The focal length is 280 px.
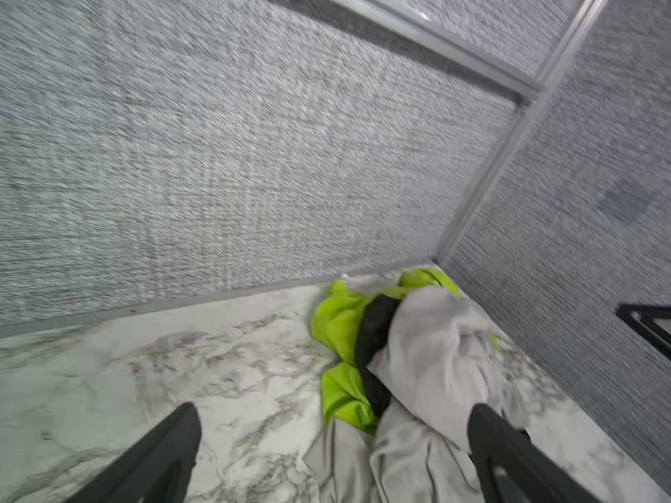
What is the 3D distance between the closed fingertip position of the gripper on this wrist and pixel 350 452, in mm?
349

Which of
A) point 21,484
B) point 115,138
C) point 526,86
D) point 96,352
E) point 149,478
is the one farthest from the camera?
point 526,86

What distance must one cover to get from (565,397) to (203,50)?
88.4cm

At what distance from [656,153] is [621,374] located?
418mm

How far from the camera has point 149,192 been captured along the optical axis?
0.41m

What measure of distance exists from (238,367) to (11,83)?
406mm

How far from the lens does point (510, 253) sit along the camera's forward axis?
29.75 inches

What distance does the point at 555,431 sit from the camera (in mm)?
530

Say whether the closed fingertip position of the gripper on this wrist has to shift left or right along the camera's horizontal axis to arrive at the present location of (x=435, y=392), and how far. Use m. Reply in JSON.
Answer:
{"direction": "right", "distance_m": 0.127}

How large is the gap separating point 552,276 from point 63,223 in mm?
950

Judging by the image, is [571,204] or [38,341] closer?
[38,341]

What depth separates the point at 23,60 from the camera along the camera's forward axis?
28.5 centimetres

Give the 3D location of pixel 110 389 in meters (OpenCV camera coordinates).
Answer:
(-0.294, 0.169, 0.359)

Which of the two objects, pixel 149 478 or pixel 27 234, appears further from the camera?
pixel 27 234

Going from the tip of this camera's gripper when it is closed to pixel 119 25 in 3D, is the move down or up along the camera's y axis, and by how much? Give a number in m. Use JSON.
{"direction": "up", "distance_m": 0.279}

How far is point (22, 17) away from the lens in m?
0.27

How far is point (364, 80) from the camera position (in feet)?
1.55

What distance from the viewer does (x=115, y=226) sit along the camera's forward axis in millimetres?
414

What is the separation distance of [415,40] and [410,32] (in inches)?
0.61

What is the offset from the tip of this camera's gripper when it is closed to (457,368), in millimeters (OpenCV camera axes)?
(161, 90, 274)

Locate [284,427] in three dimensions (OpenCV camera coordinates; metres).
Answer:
(-0.072, 0.231, 0.388)

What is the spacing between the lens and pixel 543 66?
0.65 meters

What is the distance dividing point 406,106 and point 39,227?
0.60m

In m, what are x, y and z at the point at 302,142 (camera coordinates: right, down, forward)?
(-0.056, -0.175, 0.488)

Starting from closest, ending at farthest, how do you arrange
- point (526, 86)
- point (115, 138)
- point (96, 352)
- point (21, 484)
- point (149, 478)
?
point (149, 478), point (21, 484), point (115, 138), point (96, 352), point (526, 86)

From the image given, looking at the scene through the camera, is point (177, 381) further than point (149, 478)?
Yes

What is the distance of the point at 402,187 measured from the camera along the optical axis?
0.68 meters
